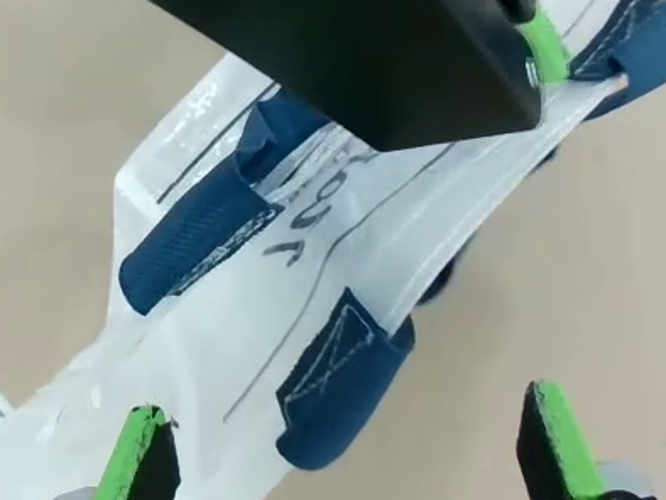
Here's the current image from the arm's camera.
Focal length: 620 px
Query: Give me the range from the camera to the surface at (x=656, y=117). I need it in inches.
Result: I'd say 13.8 inches.
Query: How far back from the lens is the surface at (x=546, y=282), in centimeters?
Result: The depth is 35.4 centimeters.
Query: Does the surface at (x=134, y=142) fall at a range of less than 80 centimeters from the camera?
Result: yes
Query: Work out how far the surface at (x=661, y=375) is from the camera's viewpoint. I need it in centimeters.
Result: Roughly 34.4 centimeters from the viewpoint.
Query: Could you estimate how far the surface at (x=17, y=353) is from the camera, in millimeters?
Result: About 387 millimeters from the camera.
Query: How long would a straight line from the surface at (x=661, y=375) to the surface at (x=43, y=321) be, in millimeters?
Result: ~406 millimeters
